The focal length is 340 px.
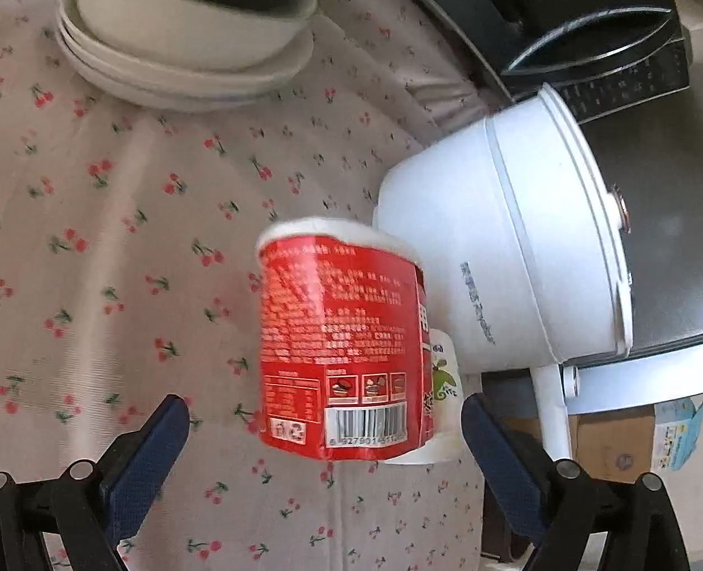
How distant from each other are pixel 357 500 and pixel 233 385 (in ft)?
0.405

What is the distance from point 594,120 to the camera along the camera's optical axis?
0.963 ft

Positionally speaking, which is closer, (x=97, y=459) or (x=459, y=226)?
(x=97, y=459)

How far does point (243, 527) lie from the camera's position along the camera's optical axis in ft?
0.466

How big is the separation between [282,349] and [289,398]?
1.9 cm

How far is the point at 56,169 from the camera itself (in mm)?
119

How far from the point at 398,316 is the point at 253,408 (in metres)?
0.093

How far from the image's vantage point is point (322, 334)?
4.79 inches

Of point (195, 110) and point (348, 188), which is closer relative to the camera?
point (195, 110)

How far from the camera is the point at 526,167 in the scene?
19.0cm

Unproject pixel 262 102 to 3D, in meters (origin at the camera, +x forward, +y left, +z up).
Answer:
(0.226, 0.064, 0.138)

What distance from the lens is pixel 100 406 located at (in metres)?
0.113

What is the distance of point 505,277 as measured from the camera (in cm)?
20.6

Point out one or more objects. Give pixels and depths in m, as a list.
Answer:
- long handle [550, 409]: 0.309 m
- red printed paper noodle tub [341, 339]: 0.122 m

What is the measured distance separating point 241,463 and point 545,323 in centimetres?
20.5

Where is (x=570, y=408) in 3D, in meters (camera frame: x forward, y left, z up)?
(0.393, -0.315, -0.167)

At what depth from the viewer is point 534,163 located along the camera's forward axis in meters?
0.186

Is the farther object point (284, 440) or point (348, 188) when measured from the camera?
point (348, 188)
